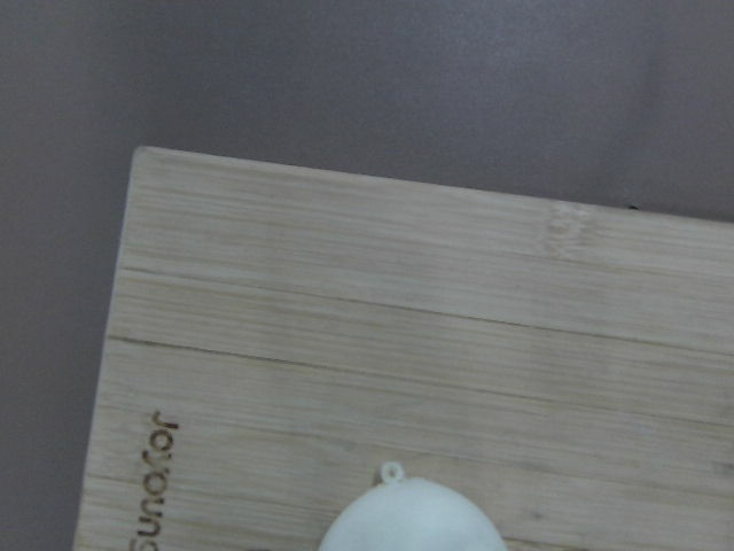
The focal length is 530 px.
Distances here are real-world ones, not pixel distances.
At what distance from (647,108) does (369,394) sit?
5.51 inches

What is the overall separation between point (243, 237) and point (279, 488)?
0.266 ft

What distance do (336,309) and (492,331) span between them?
5.0 cm

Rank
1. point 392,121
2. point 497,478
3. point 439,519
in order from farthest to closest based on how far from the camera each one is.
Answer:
point 392,121 > point 497,478 > point 439,519

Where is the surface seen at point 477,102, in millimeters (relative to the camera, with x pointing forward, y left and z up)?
(189, -39, 61)

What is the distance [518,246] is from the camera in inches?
6.73

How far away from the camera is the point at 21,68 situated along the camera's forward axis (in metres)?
0.191

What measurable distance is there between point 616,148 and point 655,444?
0.330ft

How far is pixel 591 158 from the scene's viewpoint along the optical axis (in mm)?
188

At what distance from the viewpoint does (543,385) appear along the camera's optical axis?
169 mm

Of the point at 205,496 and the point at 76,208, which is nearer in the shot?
the point at 205,496

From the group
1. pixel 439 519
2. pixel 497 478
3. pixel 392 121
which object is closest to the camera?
pixel 439 519

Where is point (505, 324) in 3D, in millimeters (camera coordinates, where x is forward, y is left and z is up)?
(170, -44, -16)

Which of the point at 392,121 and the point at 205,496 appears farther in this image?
the point at 392,121

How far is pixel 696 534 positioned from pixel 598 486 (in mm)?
35

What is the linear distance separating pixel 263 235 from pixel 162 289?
0.121 feet

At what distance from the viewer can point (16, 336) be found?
7.41 inches

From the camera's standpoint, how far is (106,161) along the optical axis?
190 mm

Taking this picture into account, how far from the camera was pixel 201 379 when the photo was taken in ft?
0.558

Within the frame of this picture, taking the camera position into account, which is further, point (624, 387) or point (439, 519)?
point (624, 387)

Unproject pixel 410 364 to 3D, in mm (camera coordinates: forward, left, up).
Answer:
(170, -13, -29)

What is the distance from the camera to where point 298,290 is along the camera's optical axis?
6.74 inches

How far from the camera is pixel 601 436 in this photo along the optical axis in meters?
0.168
